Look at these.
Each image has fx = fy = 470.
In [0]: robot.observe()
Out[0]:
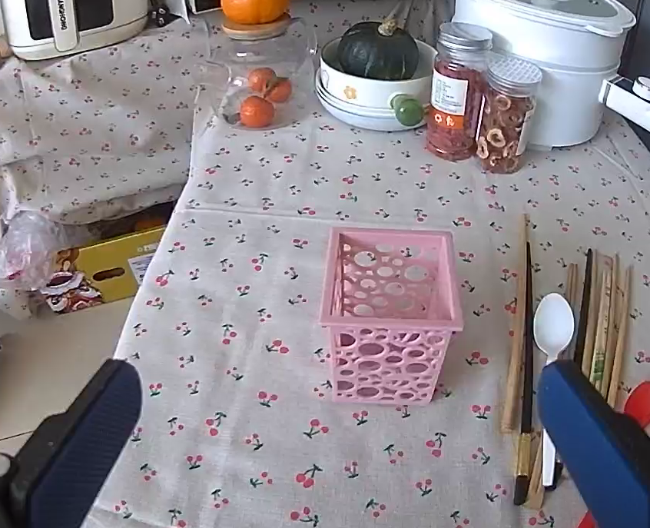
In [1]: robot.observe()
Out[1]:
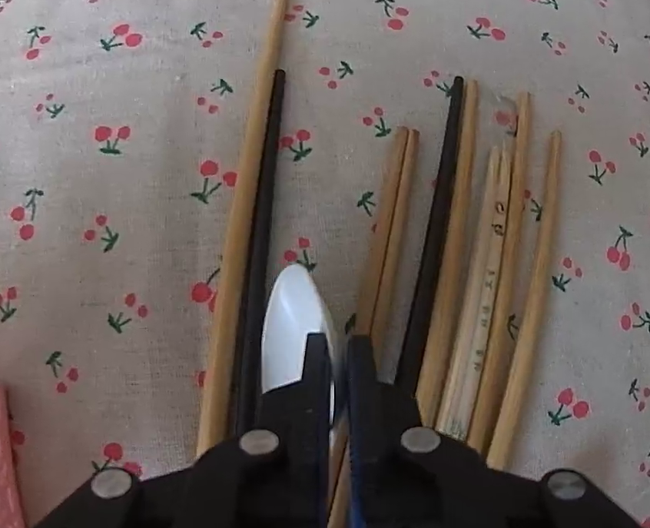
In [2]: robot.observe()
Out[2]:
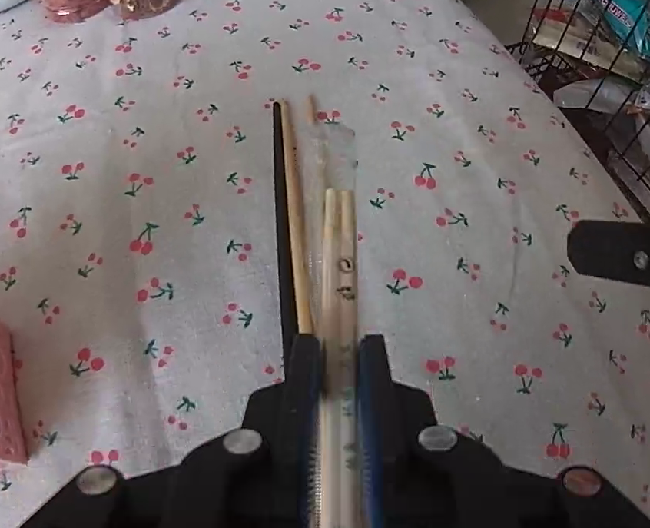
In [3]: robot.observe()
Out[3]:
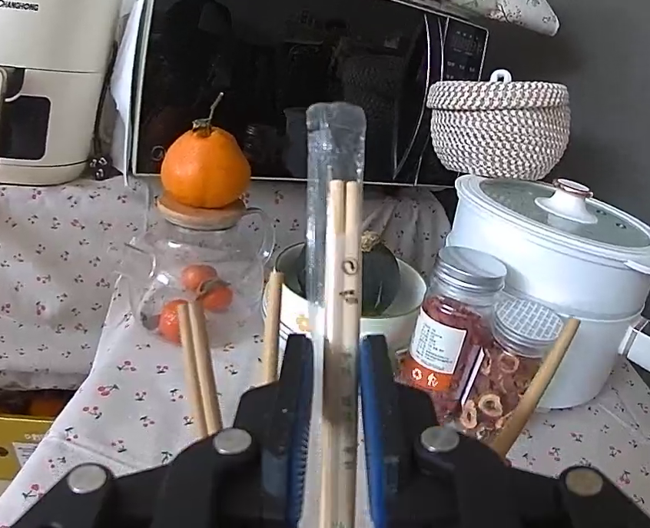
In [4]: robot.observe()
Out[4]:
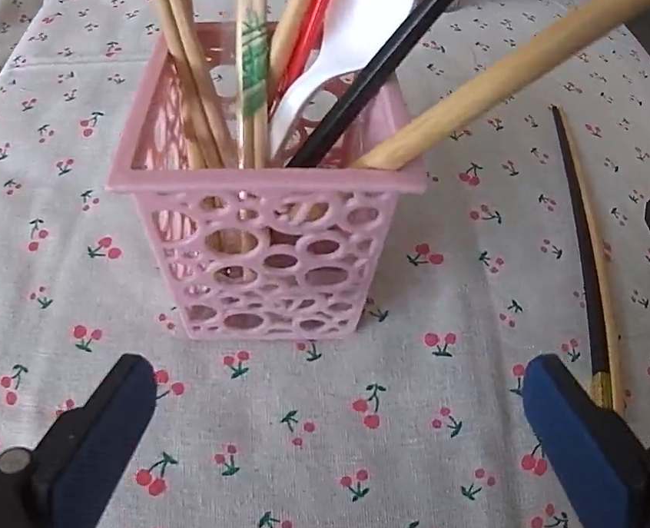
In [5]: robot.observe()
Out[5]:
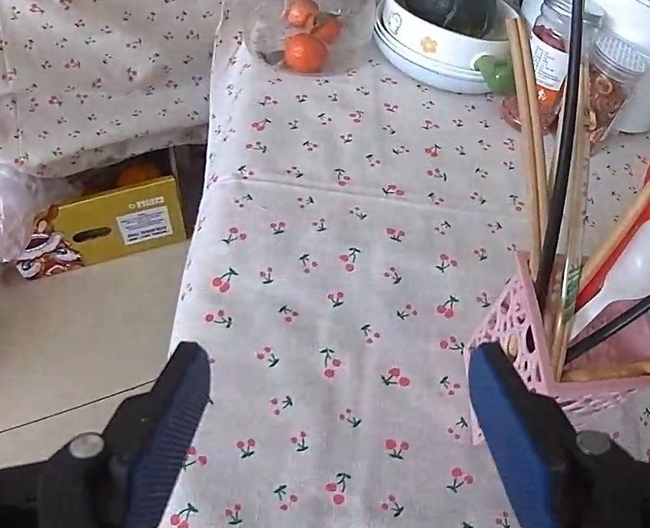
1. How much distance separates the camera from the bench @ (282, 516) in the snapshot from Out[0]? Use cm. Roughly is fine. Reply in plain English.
26 cm.
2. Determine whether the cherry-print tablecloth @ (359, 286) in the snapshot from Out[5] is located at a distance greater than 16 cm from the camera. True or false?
true
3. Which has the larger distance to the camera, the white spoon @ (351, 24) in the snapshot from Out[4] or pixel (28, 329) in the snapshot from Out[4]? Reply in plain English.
Pixel (28, 329) in the snapshot from Out[4] lies farther out.
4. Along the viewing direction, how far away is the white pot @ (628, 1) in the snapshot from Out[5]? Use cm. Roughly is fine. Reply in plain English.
That's 32 cm.
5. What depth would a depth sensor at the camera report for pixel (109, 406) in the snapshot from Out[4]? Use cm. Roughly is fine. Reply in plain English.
About 9 cm from the camera.
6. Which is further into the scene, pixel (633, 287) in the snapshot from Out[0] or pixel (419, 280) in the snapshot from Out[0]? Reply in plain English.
Looks like pixel (633, 287) in the snapshot from Out[0].
